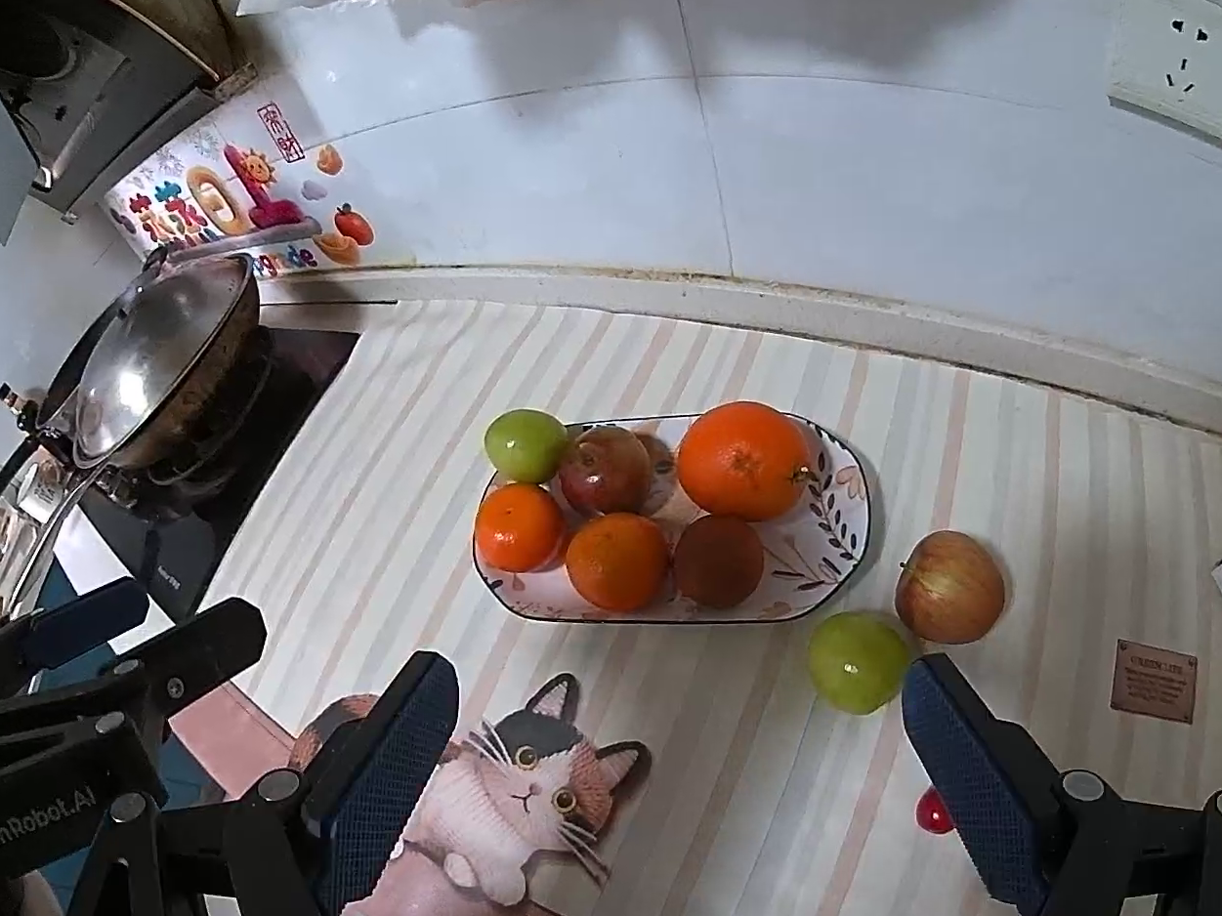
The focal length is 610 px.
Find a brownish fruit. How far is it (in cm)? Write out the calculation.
Pixel: (717, 563)
Edge pixels: (718, 515), (718, 607)
Apparent size = 607 - 515 = 92 px
Real size ~ 5.5 cm
Depth = focal length * real size / apparent size = 610 * 5.5 / 92 = 36.5 cm
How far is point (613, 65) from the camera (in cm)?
34.0
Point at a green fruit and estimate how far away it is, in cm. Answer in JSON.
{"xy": [858, 660], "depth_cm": 31.1}
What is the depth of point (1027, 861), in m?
0.061
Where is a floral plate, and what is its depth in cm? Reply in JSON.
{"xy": [815, 546], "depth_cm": 38.9}
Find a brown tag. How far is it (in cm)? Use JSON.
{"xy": [1157, 683], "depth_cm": 29.5}
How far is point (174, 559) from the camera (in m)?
0.517
